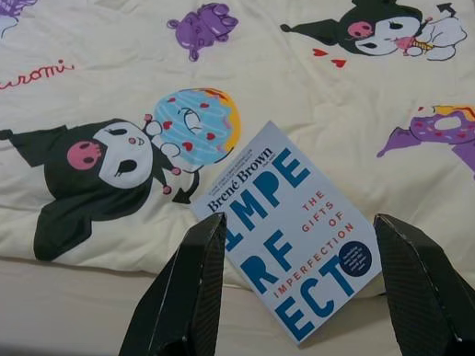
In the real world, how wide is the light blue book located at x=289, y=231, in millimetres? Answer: 135 millimetres
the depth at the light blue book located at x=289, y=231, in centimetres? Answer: 39.7 centimetres
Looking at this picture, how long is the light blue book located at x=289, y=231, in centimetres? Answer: 19.1 centimetres
